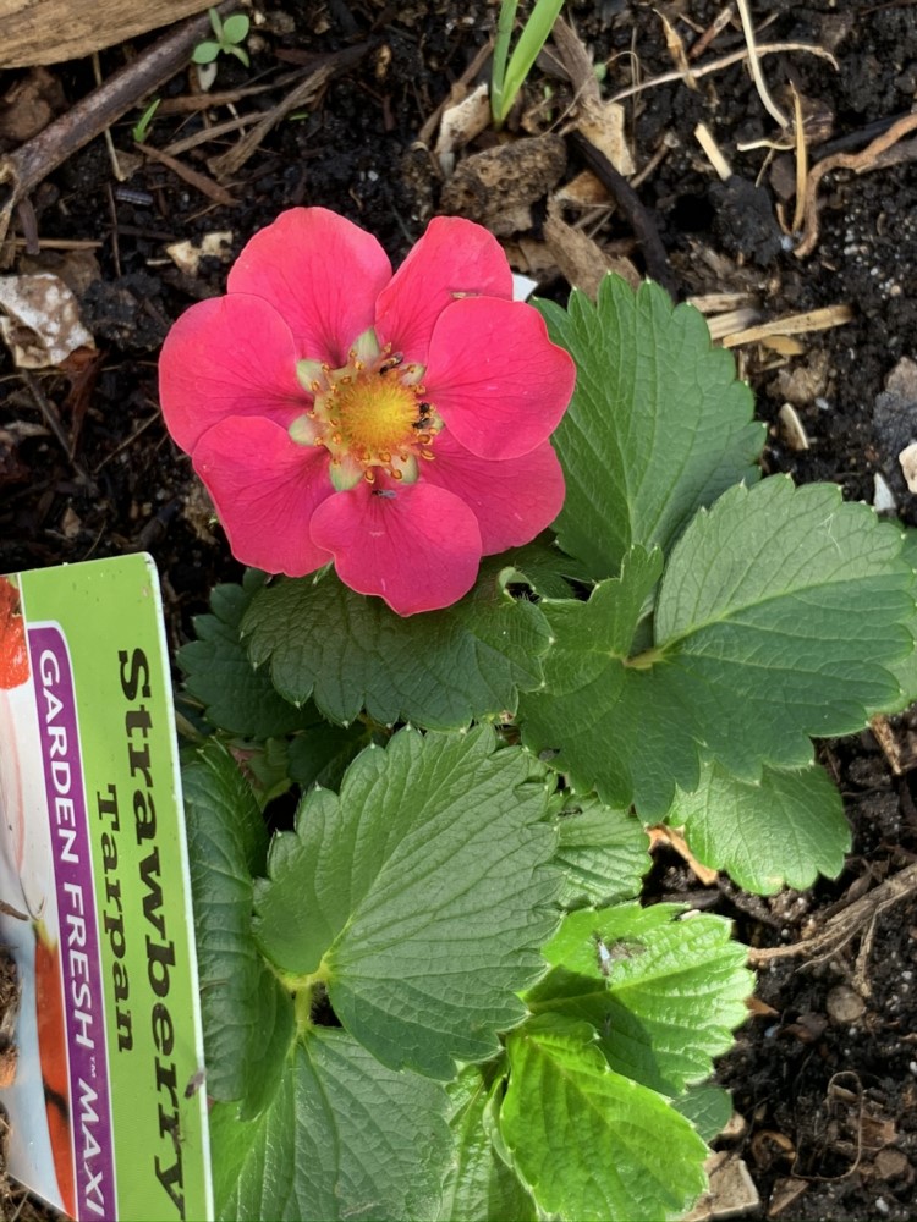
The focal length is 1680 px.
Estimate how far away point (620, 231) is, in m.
0.198
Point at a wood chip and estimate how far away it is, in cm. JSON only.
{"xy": [792, 325], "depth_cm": 19.7}
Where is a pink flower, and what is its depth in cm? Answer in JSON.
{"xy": [372, 406], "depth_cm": 16.0}
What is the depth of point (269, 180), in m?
0.190
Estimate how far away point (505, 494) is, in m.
0.160
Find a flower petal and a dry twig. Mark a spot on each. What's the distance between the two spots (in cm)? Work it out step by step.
Flower petal: at (401, 544), depth ≈ 15.9 cm
Dry twig: at (726, 62), depth ≈ 19.8 cm
Gap in the image plane ≈ 6.9 cm
Depth gap = 19.8 - 15.9 = 3.9 cm
Total distance = sqrt(gap in the image plane^2 + depth gap^2) = sqrt(6.9^2 + 3.9^2) = 7.9 cm
